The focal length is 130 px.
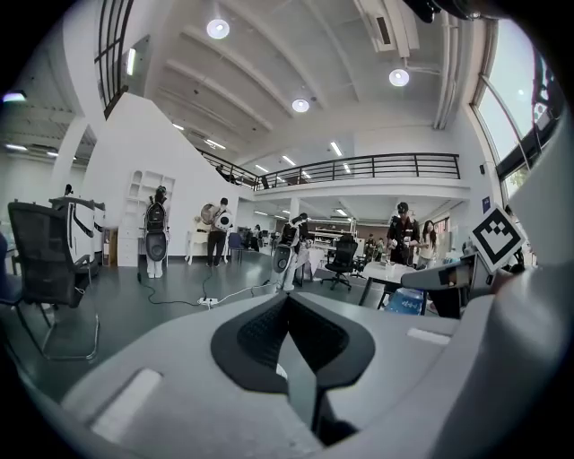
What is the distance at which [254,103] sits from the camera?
173.94 inches

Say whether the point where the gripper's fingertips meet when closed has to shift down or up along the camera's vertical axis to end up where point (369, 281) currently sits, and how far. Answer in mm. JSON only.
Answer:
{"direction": "down", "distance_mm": 430}

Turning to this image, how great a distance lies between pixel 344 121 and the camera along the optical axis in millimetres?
3982

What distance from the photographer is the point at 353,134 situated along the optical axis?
389.9cm

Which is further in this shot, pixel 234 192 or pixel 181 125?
pixel 181 125

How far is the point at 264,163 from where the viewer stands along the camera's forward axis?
830.8cm

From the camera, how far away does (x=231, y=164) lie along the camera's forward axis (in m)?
5.165

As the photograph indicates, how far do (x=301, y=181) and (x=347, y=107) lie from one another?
11.468ft

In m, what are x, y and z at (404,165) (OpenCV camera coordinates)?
(3.323, -1.728, 2.887)

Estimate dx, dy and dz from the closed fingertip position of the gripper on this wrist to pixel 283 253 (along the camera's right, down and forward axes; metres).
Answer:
(-0.038, 0.386, 2.104)

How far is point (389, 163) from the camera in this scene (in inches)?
124.77

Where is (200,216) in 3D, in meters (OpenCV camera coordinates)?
(-2.128, -0.258, 3.058)

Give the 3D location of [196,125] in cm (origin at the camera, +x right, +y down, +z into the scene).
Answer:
(-456.4, -520.2, 525.3)

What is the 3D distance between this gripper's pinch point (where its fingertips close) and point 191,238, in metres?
3.311

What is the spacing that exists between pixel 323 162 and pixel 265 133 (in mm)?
3937

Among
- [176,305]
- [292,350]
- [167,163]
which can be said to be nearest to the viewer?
[292,350]

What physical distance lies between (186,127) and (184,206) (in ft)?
18.617

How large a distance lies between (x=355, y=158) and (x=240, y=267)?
4571 millimetres

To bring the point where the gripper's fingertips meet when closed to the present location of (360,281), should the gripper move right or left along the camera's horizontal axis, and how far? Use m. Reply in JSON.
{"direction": "right", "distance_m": 1.870}

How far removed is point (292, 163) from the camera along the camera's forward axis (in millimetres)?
7922

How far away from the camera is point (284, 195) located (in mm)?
5116

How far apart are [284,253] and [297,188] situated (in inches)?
123.04

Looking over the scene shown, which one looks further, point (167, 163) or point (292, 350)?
point (167, 163)

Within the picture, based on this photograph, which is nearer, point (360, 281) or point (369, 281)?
point (369, 281)

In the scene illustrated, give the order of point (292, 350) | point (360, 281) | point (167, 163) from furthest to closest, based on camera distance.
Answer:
point (360, 281) → point (167, 163) → point (292, 350)

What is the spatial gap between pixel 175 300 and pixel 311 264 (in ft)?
6.888

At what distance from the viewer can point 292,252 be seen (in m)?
2.241
